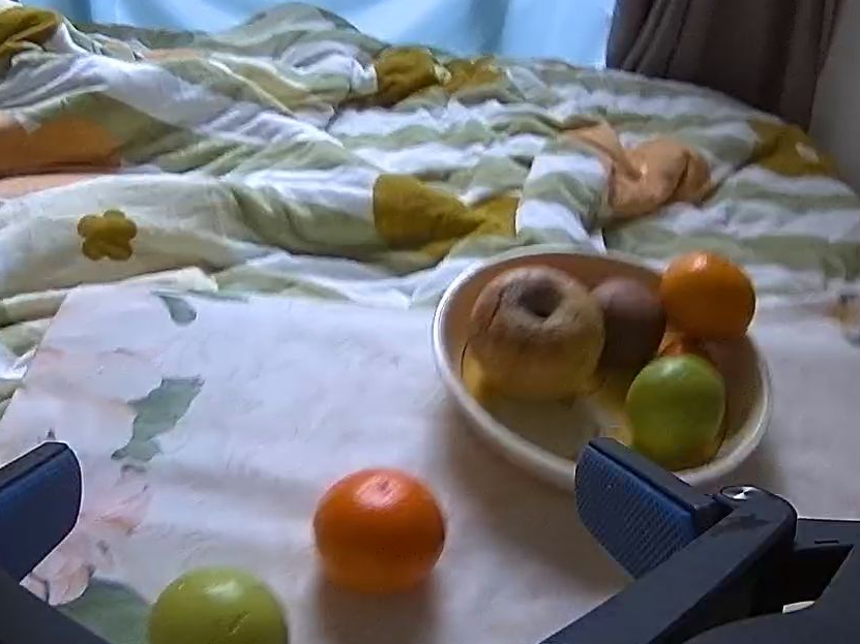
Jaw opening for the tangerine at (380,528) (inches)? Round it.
2 in
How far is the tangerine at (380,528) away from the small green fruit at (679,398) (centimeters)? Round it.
17 cm
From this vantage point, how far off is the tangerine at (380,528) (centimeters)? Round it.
30 cm
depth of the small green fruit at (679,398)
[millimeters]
349 mm
